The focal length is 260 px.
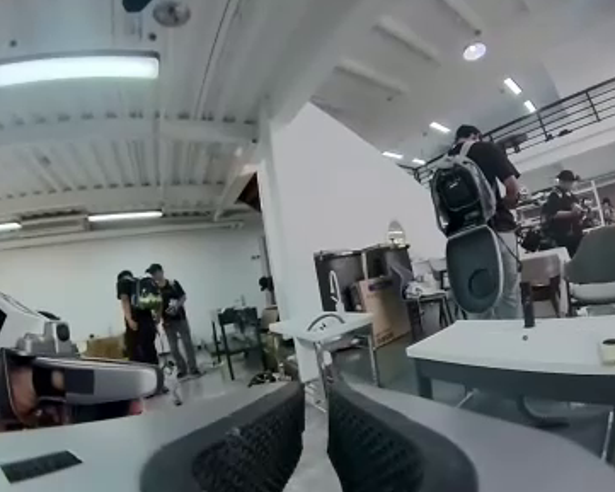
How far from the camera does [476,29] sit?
412.9 cm

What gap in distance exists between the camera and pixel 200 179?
4090 mm

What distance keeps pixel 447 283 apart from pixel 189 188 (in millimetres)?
4254

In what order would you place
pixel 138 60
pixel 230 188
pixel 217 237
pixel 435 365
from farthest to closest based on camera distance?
pixel 217 237, pixel 230 188, pixel 138 60, pixel 435 365

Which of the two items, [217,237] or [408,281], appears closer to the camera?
[408,281]

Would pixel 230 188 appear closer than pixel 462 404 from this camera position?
No

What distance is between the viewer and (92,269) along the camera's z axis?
4.055 metres

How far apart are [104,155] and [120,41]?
187.2cm

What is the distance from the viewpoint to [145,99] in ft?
6.841

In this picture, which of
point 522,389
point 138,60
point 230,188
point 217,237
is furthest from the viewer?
point 217,237

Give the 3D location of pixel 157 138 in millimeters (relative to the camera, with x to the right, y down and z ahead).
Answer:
(-1638, -1167, 2472)

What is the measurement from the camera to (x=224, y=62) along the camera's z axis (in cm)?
187.0

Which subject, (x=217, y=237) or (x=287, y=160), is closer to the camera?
(x=287, y=160)

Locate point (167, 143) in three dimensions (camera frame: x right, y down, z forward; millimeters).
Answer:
(-1748, -1273, 2877)

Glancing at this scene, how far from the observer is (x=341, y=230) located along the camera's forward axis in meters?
3.081

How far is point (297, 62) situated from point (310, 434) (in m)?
2.988

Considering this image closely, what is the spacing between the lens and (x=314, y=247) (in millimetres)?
2681

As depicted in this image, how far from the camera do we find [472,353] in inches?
29.11

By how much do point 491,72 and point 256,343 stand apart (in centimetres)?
828.0

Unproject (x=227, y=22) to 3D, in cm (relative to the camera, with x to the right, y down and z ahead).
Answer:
(-59.7, -162.1, 148.4)

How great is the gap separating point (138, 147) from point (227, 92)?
4.740ft

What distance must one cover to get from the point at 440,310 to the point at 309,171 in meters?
2.268

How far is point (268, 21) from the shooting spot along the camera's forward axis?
1.534 meters
